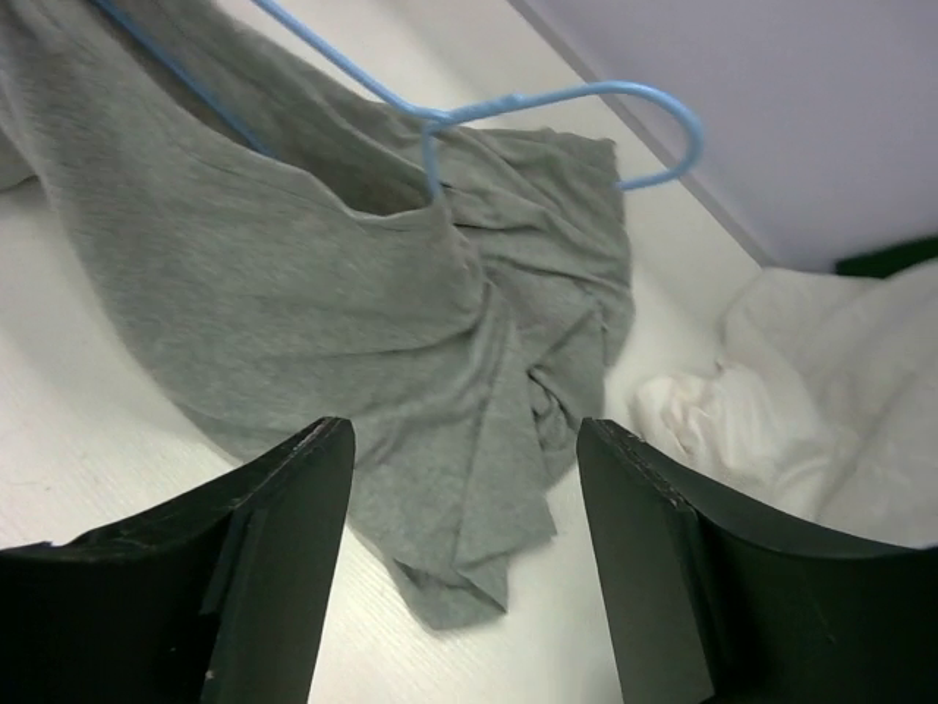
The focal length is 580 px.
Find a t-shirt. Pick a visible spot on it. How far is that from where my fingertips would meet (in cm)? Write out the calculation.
Where the fingertips would meet: at (464, 430), depth ≈ 14.9 cm
T-shirt: at (339, 323), depth ≈ 38.2 cm
Forward = object depth − fingertip depth = 38.2 − 14.9 = 23.3 cm
Right of the fingertips ≈ -8.2 cm
Down from the fingertips ≈ -3.8 cm
Distance = √(forward² + right² + down²) = √(23.3² + (-8.2)² + (-3.8)²) = 25.0 cm
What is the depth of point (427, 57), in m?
0.537
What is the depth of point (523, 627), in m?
0.413
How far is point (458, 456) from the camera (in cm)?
42.9
